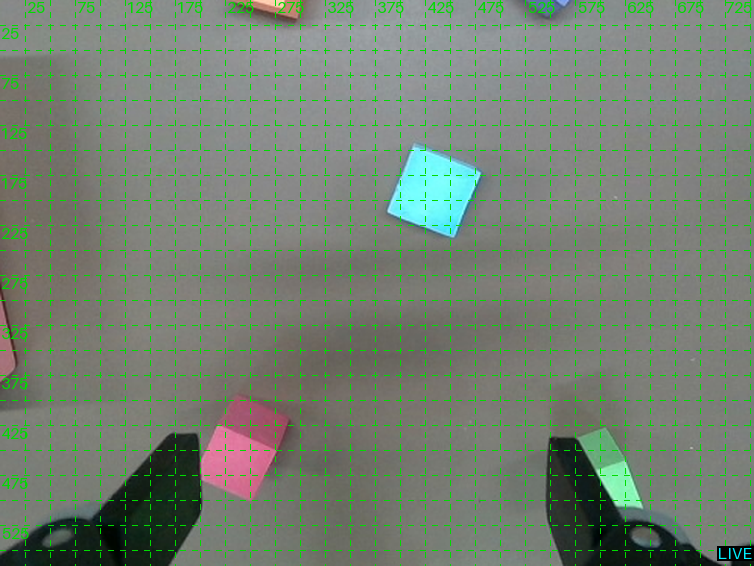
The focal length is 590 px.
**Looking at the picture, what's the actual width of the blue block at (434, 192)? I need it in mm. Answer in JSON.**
{"estimate_mm": 59}

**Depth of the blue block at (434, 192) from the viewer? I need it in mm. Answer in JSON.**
{"estimate_mm": 490}

